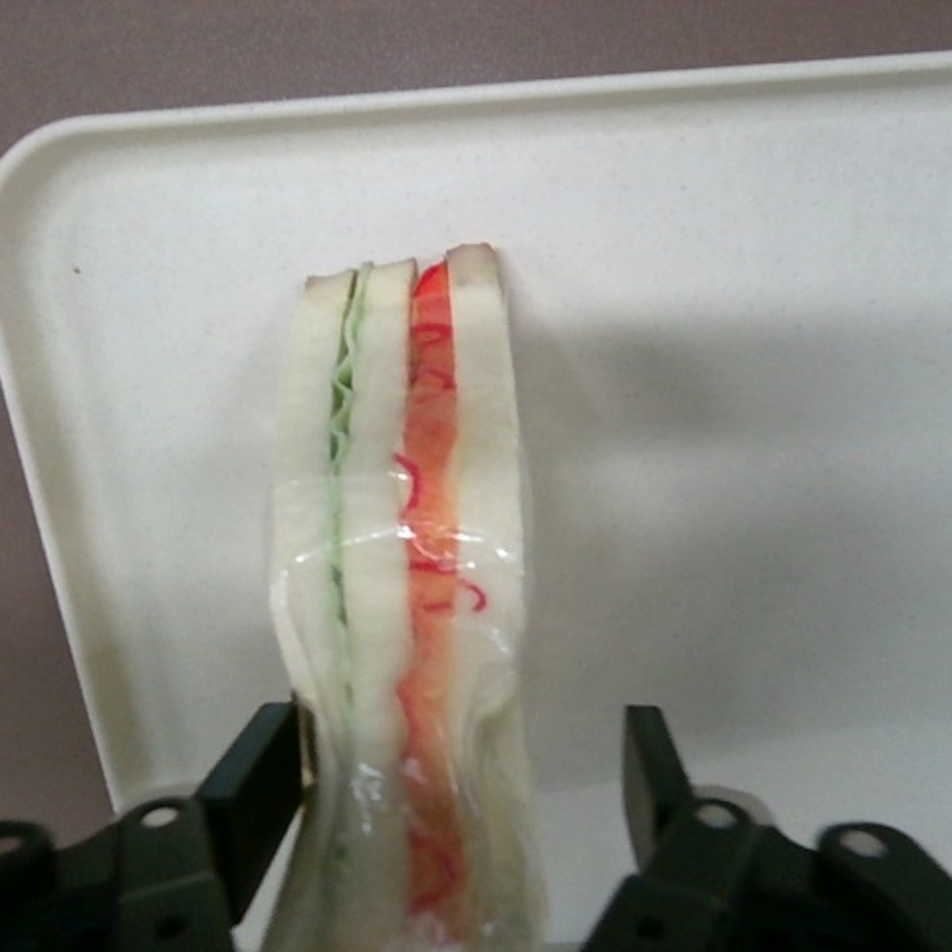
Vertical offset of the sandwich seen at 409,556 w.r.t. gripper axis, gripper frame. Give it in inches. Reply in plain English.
Looking through the wrist camera, the vertical separation between the gripper's forward line and the sandwich seen at 409,556 is 1.7 in up.
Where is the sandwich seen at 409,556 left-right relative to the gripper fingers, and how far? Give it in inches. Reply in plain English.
In the left-right direction, the sandwich seen at 409,556 is displaced from the claw by 0.3 in to the left.
